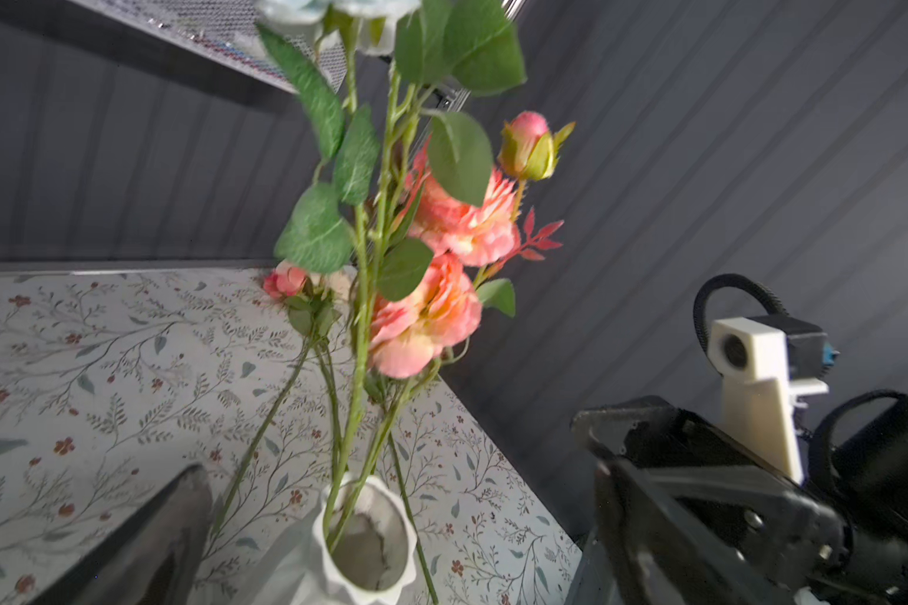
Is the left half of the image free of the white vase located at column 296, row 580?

no

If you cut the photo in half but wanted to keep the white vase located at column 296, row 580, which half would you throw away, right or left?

right

